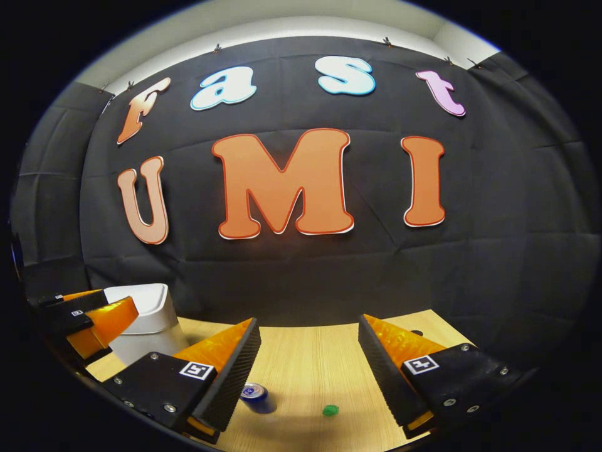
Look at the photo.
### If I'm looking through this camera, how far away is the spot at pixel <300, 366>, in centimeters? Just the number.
41.8

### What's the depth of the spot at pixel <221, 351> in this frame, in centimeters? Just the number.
8.7

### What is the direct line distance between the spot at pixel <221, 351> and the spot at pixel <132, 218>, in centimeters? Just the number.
69.1

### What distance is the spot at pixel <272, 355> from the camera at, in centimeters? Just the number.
47.5

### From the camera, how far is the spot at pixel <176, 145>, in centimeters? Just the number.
50.6

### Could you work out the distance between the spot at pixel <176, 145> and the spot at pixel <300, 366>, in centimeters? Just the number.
81.7

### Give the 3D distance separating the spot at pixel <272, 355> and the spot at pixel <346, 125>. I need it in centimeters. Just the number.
78.3

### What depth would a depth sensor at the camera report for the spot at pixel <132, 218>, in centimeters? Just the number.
51.3

